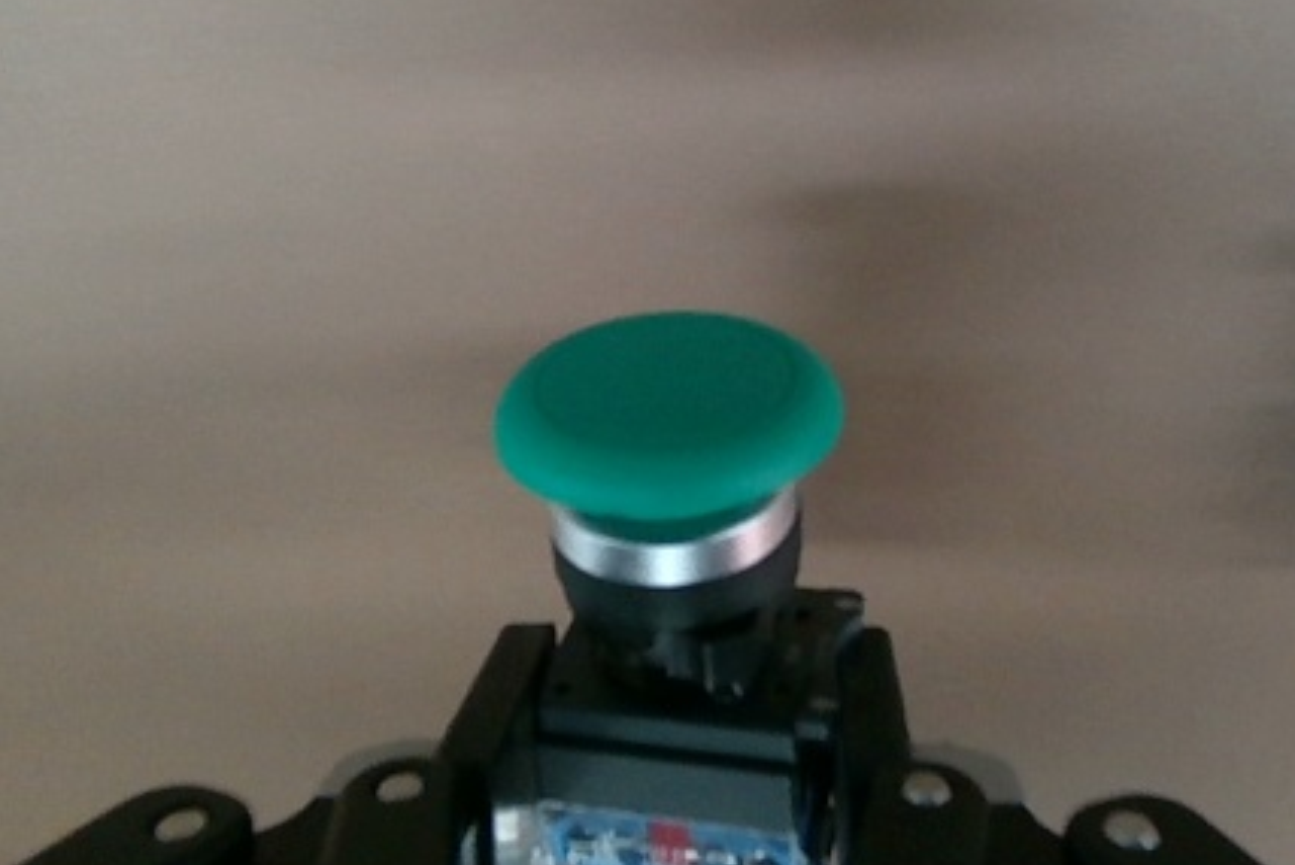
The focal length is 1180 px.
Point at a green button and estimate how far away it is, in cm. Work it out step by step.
Position in the image: (659, 426)
Edges: (495, 426), (838, 426)
Size in the image = 838 - 495 = 343 px
Actual size ≈ 3.8 cm
Depth = focal length * actual size / size in the image = 1180 * 3.8 / 343 = 13.1 cm
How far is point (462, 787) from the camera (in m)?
0.121
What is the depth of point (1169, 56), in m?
0.232
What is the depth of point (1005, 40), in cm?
23.6
